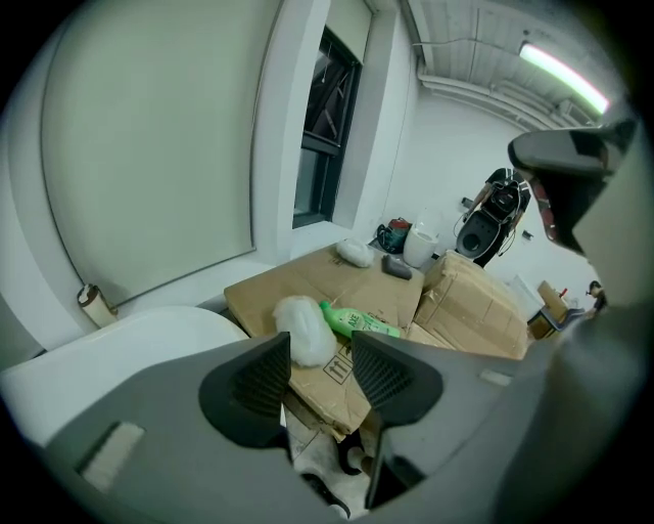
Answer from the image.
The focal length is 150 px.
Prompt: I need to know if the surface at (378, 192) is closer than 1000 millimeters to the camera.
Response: no

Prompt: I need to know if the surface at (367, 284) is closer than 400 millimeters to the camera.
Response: no

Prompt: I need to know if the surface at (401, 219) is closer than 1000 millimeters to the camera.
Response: no

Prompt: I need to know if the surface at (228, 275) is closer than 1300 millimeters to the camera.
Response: yes

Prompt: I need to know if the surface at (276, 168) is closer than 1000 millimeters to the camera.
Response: yes

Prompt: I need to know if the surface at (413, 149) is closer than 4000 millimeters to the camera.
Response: yes

